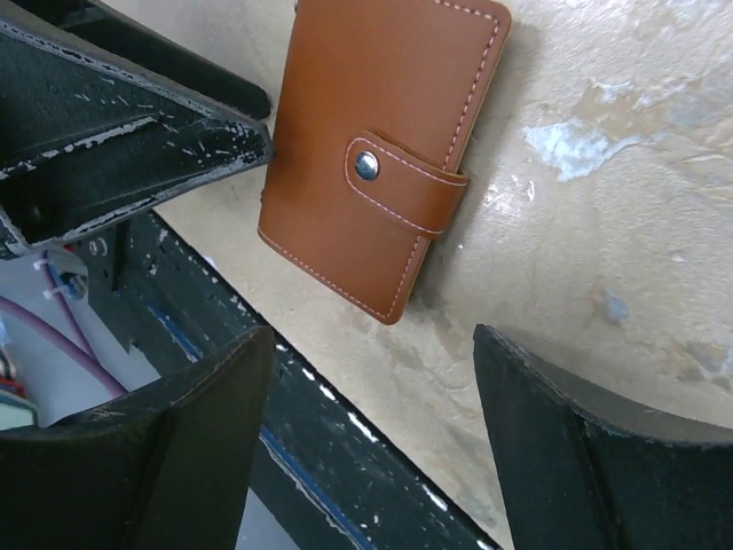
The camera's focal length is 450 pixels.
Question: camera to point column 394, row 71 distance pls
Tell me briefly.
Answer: Roughly 133 millimeters.

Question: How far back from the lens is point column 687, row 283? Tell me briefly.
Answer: 116 millimeters.

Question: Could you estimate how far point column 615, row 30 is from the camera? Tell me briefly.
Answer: Looks like 111 millimeters.

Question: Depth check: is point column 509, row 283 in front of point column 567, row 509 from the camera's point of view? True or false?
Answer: false

